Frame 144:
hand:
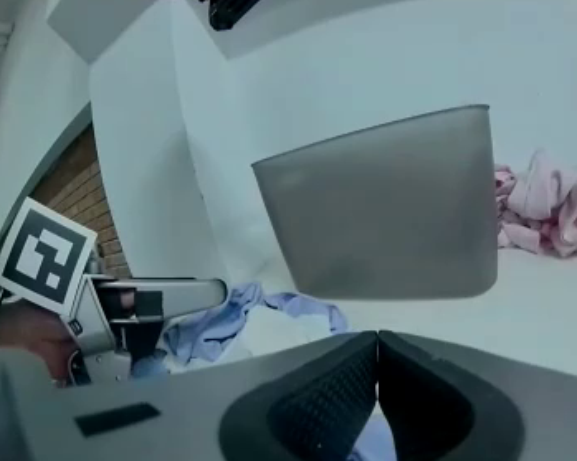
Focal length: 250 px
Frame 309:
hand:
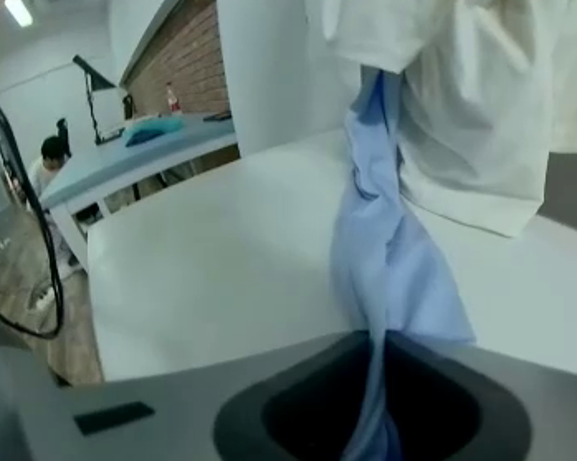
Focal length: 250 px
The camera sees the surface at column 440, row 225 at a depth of 16.5 cm.
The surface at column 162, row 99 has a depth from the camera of 171.7 cm.
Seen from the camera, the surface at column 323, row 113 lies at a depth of 47.1 cm.
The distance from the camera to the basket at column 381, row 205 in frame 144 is 28.1 cm.
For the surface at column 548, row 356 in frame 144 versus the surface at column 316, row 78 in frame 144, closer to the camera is the surface at column 548, row 356 in frame 144.
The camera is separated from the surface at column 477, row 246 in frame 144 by 23.0 cm.
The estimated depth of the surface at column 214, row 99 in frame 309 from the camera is 128.7 cm.
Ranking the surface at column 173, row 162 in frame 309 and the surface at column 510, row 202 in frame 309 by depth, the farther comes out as the surface at column 173, row 162 in frame 309.
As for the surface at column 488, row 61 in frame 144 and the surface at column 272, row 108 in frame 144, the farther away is the surface at column 272, row 108 in frame 144.
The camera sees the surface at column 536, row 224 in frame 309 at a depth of 13.6 cm.
